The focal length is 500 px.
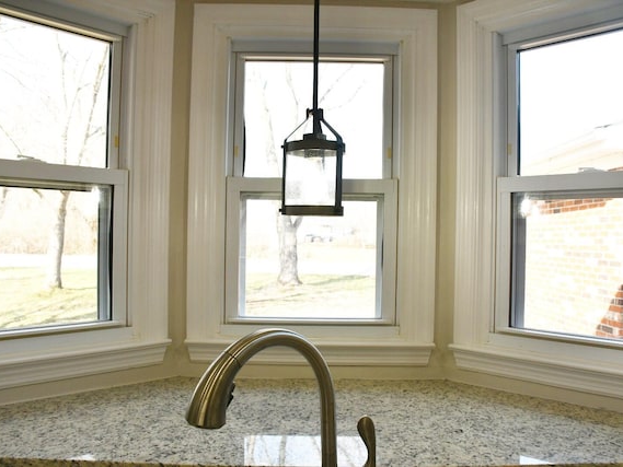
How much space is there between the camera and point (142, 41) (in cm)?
176

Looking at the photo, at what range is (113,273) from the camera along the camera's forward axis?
1735 mm

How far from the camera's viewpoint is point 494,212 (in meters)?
1.73

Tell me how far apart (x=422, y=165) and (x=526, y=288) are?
0.56 m

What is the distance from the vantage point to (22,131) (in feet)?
5.30

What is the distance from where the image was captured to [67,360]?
1609 mm

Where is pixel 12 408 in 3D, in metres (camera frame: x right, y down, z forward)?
(-0.89, 0.52, 1.50)

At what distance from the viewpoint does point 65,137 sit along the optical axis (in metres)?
1.68

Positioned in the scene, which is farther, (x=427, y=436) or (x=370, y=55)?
(x=370, y=55)

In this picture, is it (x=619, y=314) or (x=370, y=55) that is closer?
(x=619, y=314)

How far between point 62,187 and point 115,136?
252 mm

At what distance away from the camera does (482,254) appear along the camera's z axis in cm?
173

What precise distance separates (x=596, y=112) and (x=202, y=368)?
5.24ft

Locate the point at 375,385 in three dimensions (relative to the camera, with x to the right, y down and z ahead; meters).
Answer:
(0.22, 0.53, 1.72)

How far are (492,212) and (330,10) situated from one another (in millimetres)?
926

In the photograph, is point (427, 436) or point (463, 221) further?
point (463, 221)

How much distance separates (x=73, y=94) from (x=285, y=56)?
0.74 meters

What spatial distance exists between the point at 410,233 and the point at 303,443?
83cm

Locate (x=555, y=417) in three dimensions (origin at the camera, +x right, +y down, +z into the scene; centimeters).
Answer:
(72, 54, 145)

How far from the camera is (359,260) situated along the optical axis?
184 centimetres

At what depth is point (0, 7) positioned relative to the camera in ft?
5.11
